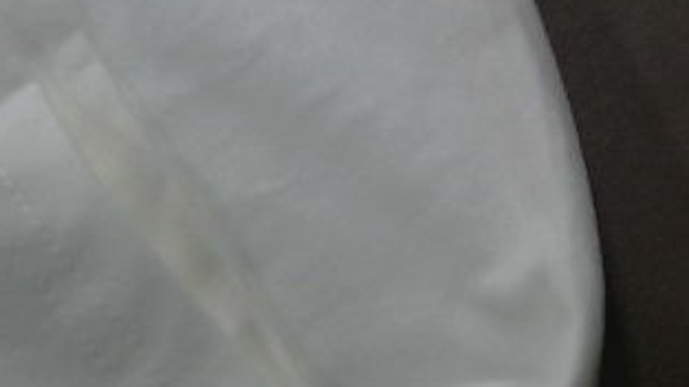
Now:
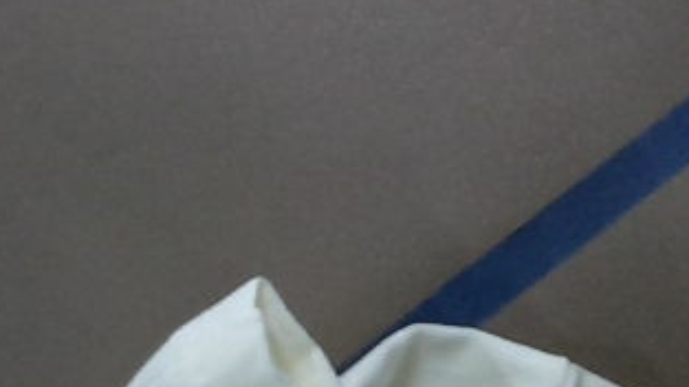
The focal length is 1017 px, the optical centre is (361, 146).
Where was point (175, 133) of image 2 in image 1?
out of view
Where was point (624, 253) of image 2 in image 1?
out of view
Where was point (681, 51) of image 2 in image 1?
out of view
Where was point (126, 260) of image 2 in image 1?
out of view
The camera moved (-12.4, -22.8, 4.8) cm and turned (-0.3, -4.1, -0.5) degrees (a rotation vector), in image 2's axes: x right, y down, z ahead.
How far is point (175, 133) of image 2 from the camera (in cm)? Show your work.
Same point in image 1: out of view, so can't triangulate
Depth by eye ≈ 20.5 cm
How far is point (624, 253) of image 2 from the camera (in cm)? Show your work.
Same point in image 1: out of view, so can't triangulate
Depth by eye ≈ 18.5 cm
